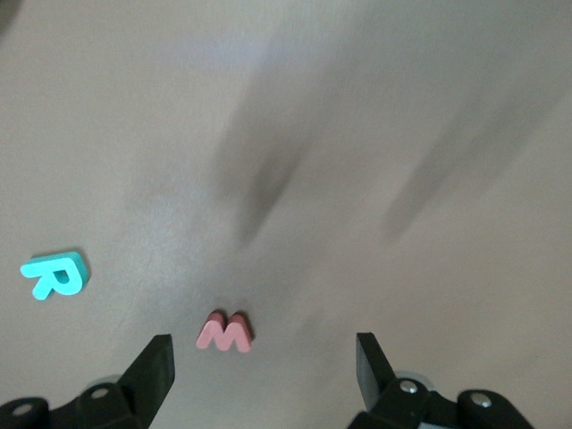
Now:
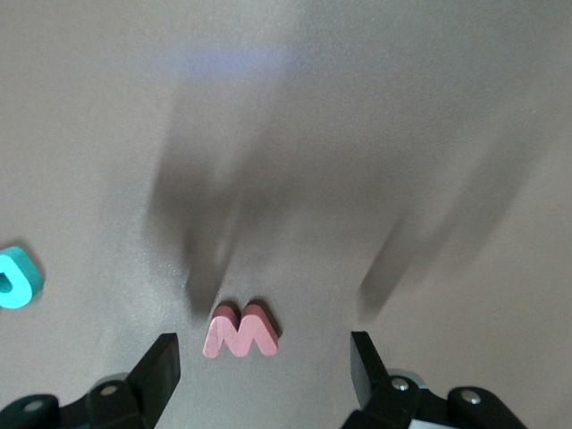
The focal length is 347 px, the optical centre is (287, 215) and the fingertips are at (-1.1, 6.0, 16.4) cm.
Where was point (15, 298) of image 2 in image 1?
[70, 288]
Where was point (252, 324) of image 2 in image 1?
[235, 329]
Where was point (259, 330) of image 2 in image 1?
[239, 334]
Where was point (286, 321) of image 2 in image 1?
[259, 329]
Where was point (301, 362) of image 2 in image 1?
[266, 360]
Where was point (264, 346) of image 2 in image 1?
[241, 345]
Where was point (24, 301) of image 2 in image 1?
[76, 290]
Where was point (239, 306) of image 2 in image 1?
[227, 315]
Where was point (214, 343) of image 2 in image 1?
[206, 339]
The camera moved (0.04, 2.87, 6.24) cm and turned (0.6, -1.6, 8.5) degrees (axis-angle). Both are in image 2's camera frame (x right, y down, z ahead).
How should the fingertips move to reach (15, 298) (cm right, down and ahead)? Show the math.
Match in image 1: (70, 288)
Lens distortion: small
Without the rotation = (70, 288) rotated by (-0.6, 1.6, -8.5) degrees = (96, 321)
Parallax in x = 96 - 15 = 81 px
Pixels from centre = 96 - 287 = -191 px
Depth = (focal length * move right - pixels from centre * move ahead) / parallax = (347 * 0.04 - (-191) * 6.24) / 81 = (13.88 - (-1191.84)) / 81 = 1205.72 / 81 = 14.9 cm
Right of the camera ≈ -11.9 cm
Down from the camera ≈ 3.6 cm
From the fingertips = (right, down, depth) - fingertips = (-11.9, 3.6, 14.9) - (-1.1, 6.0, 16.4) = (-10.8, -2.4, -1.5) cm
Between the fingers? no
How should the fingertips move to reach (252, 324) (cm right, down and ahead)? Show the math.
Match in image 1: (235, 329)
Lens distortion: small
Without the rotation = (235, 329) rotated by (-0.6, 1.6, -8.5) degrees = (262, 338)
Parallax in y = 338 - 324 = 14 px
Pixels from centre = 338 - 215 = 123 px
Depth = (focal length * move down - pixels from centre * move ahead) / parallax = (347 * 2.87 - 123 * 6.24) / 14 = (995.89 - 767.52) / 14 = 228.37 / 14 = 16.3 cm
Right of the camera = (x - centre x) * depth / focal length = (252 - 287) * 16.3 / 347 = -1.6 cm
Down from the camera = (y - centre y) * depth / focal length = (324 - 215) * 16.3 / 347 = 5.1 cm
From the fingertips = (right, down, depth) - fingertips = (-1.6, 5.1, 16.3) - (-1.1, 6.0, 16.4) = (-0.5, -0.9, -0.1) cm
Between the fingers? yes
